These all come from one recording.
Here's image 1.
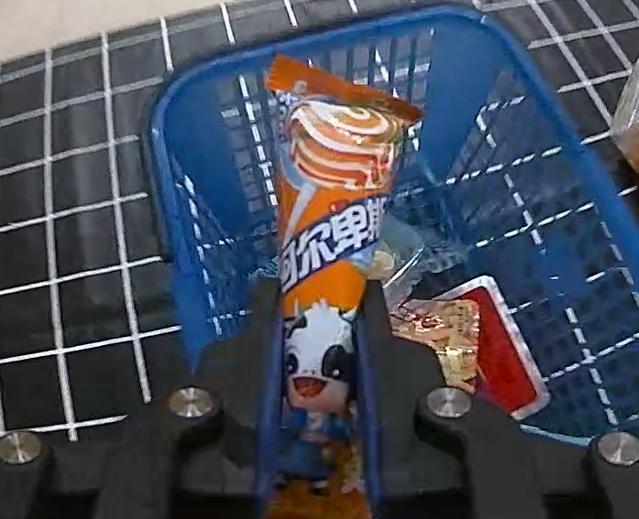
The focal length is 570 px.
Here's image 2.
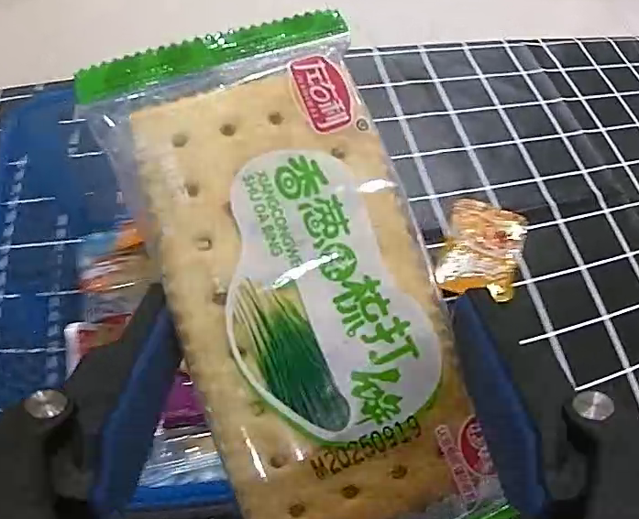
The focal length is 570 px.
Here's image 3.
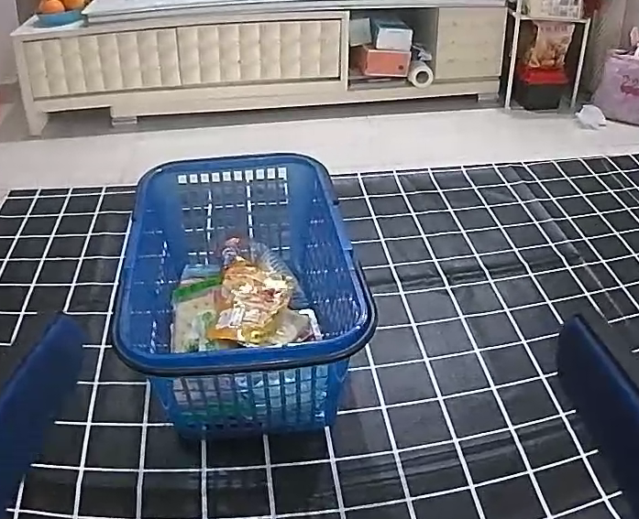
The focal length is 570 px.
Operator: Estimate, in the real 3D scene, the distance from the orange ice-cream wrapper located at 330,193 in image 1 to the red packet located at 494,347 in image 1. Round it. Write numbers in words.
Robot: Eight inches
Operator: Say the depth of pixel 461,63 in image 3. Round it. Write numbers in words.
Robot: Sixty-nine inches
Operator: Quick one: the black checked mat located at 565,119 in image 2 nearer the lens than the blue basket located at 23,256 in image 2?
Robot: No
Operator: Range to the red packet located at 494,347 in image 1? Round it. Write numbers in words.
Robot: Eleven inches
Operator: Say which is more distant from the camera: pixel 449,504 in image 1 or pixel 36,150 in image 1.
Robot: Pixel 36,150 in image 1
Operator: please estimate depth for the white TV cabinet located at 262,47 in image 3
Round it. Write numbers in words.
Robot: Sixty-three inches
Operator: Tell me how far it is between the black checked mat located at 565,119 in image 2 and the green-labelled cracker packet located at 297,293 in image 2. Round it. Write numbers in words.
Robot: Seventeen inches
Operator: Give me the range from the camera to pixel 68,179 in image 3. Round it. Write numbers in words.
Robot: Fifty-seven inches
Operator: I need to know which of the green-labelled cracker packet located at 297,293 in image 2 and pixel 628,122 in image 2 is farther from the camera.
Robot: Pixel 628,122 in image 2
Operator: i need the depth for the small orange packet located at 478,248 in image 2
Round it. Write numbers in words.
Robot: Fifteen inches
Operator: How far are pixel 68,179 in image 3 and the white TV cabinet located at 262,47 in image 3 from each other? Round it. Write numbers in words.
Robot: Twenty-seven inches
